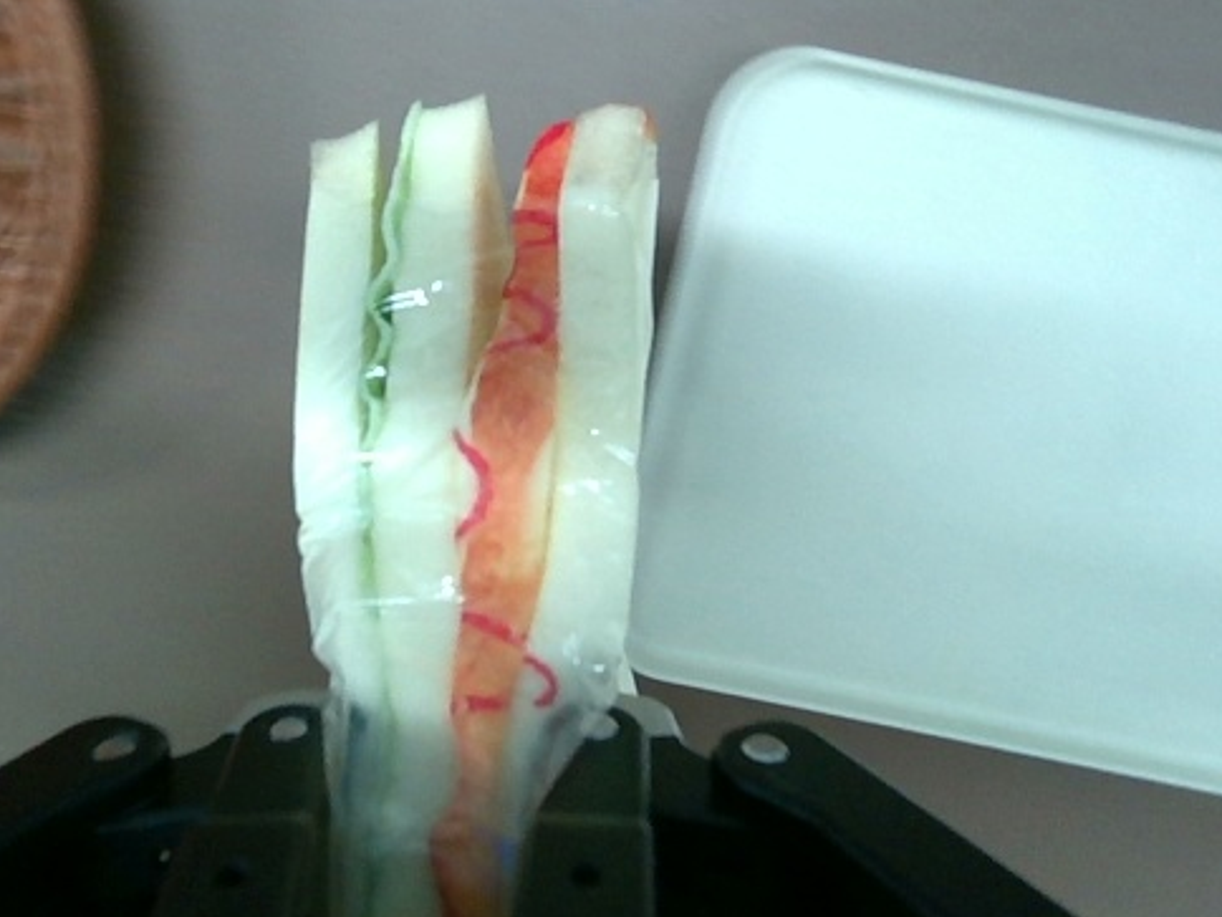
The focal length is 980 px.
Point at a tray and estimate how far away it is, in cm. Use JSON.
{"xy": [998, 448], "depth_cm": 39.4}
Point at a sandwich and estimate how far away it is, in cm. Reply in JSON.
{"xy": [468, 473], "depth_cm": 11.7}
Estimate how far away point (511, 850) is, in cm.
10.6
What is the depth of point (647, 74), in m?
0.364
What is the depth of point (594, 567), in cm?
11.4
